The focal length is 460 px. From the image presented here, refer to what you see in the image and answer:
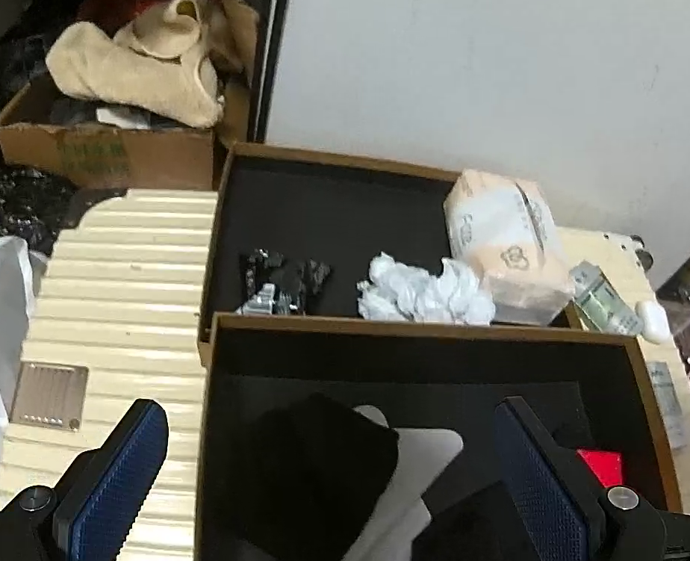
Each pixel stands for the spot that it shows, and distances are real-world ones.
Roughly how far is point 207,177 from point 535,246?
0.40m

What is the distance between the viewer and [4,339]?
1.065ft

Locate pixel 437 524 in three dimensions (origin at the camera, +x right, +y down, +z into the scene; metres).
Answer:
(0.060, 0.156, 0.261)

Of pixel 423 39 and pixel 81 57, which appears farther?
pixel 81 57

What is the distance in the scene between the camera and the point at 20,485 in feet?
0.72

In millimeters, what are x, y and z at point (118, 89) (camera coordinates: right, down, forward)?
(-262, -222, 452)

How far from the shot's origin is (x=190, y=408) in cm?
28.1

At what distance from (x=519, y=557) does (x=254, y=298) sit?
0.25m

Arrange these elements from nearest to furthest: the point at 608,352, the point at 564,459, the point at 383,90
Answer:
the point at 564,459, the point at 608,352, the point at 383,90

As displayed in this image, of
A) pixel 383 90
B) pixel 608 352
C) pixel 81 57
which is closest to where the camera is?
pixel 608 352

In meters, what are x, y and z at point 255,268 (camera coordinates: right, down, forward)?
(-0.064, -0.008, 0.323)

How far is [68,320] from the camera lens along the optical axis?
29.8cm

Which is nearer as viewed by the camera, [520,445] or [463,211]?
[520,445]

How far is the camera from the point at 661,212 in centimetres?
52.3

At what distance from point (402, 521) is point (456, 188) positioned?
11.48 inches

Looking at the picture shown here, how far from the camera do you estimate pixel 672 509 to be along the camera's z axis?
0.731 feet

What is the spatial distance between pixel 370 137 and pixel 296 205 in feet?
0.34

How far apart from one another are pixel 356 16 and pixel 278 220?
0.623 feet

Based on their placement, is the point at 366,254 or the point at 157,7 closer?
the point at 366,254

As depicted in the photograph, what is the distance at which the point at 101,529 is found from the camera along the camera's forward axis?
0.222 feet

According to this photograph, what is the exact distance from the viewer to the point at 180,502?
0.24 m

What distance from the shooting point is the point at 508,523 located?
26.5 centimetres

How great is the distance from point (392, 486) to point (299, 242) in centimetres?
21.0
